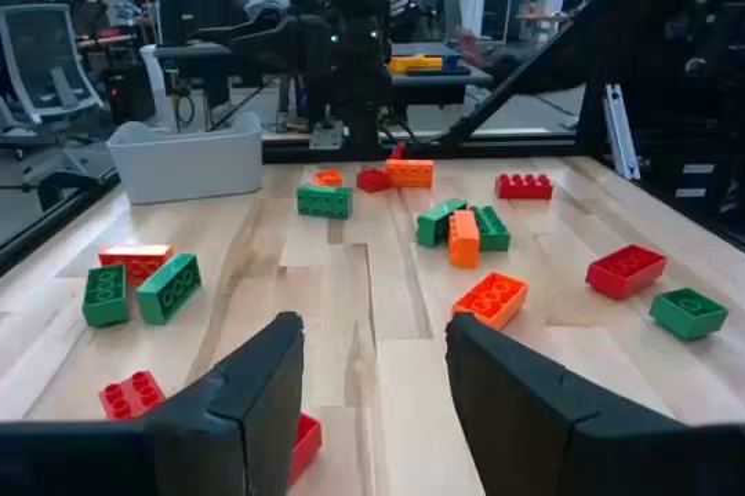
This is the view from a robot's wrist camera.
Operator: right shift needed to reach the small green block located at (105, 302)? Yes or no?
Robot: No.
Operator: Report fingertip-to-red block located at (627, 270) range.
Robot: 34.4 cm.
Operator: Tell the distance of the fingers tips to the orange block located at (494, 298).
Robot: 25.6 cm.
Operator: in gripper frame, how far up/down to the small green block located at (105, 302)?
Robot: Down 10.1 cm.
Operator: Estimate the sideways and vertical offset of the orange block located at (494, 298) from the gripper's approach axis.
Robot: Right 11.1 cm and down 9.3 cm.
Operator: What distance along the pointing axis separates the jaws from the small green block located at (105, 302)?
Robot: 21.9 cm.
